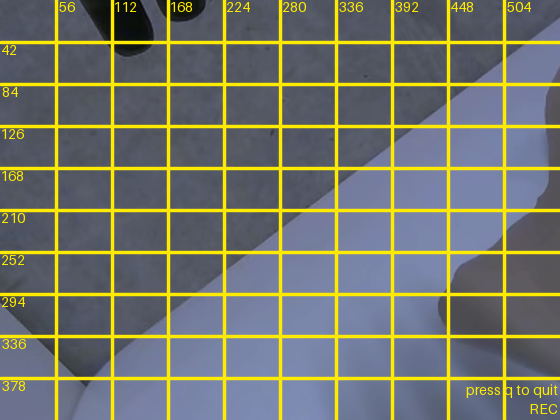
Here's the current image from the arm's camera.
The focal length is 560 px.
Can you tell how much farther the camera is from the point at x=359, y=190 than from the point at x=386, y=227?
0.130 m farther.
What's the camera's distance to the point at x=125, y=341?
It's roughly 0.707 m from the lens.
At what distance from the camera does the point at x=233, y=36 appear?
I'd say 0.629 m.
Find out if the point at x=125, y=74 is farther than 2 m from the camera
No.
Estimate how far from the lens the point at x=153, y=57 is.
Approximately 0.627 m.
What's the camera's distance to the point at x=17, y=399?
Looks like 0.579 m.
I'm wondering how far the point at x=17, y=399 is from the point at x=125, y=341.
It's about 0.147 m.
